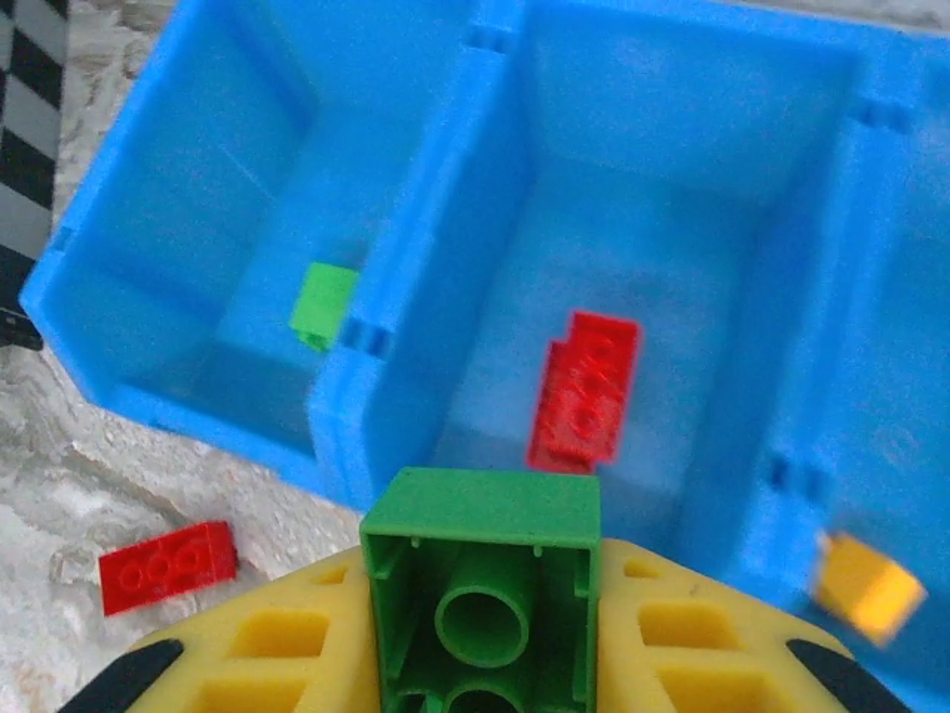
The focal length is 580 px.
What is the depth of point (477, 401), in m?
0.313
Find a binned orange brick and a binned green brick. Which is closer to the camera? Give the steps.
Binned orange brick: at (869, 584), depth ≈ 23.9 cm
Binned green brick: at (322, 305), depth ≈ 30.5 cm
Comparison: 23.9 < 30.5
Closer to the camera: binned orange brick
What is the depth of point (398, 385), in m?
0.231
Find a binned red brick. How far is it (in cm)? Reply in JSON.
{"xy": [587, 389], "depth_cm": 25.9}
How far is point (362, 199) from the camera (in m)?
0.355
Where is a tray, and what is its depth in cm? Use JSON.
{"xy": [343, 447], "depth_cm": 22.0}
